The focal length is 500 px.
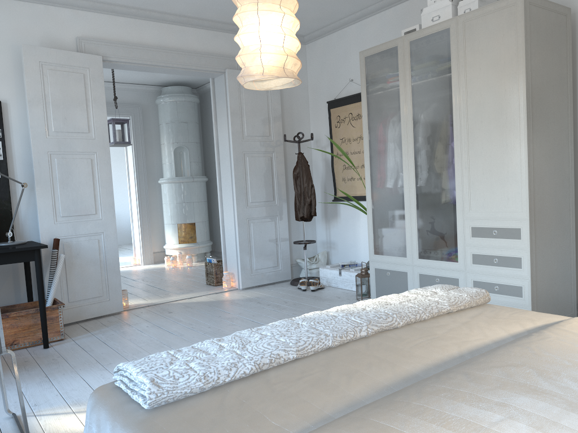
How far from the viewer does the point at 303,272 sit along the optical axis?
19.1 ft

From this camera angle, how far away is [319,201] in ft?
19.7

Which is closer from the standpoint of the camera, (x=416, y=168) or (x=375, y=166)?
(x=416, y=168)

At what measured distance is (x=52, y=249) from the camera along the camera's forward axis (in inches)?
161

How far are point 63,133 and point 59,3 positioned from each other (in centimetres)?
113

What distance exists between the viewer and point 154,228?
8027 millimetres

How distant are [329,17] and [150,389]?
15.8ft

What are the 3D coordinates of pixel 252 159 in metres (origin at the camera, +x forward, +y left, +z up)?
(5.43, 0.40, 0.72)

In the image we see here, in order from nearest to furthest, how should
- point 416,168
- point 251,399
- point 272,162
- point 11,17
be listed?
point 251,399 < point 11,17 < point 272,162 < point 416,168

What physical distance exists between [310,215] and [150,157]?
3.64m

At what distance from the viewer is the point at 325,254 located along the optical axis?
5.87m

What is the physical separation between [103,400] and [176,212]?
6500 millimetres

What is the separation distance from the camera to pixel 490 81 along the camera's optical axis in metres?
3.30

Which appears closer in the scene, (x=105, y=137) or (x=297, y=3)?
(x=297, y=3)

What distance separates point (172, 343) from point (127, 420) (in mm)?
2463

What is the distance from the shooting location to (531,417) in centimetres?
92

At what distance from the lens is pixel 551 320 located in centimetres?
176

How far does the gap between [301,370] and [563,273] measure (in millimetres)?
2798

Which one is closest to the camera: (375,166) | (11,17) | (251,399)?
(251,399)

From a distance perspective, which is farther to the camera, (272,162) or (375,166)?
(375,166)

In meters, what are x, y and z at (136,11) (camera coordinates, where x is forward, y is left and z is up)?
(4.65, 1.41, 1.99)

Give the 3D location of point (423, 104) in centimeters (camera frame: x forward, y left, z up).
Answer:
(633, -170, 154)

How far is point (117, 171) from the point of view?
11.6 m
